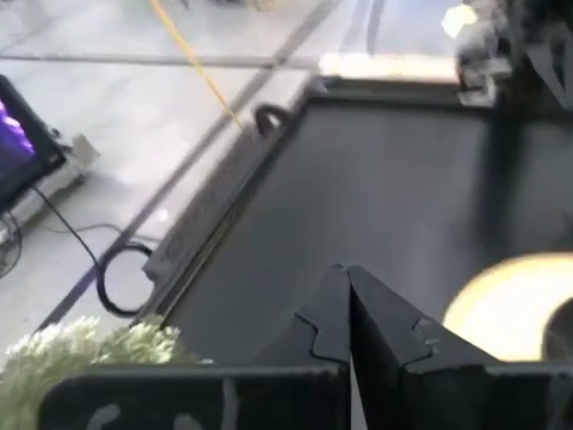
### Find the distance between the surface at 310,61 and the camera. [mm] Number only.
2733

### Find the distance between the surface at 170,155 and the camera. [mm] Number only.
2319

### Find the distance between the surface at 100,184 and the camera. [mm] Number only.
2285

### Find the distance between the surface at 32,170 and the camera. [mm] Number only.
2173

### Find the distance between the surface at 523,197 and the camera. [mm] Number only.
482

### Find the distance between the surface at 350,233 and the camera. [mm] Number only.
512

